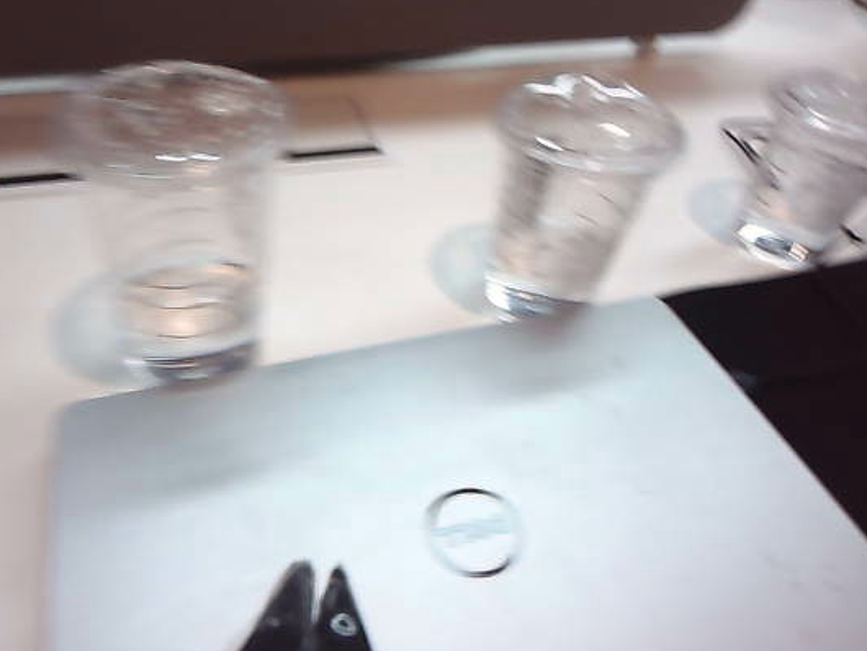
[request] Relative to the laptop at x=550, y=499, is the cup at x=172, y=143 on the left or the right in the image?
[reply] Left.
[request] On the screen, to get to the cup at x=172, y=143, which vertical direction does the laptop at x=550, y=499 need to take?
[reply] Up.
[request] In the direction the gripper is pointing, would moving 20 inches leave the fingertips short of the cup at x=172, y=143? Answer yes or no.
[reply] No.
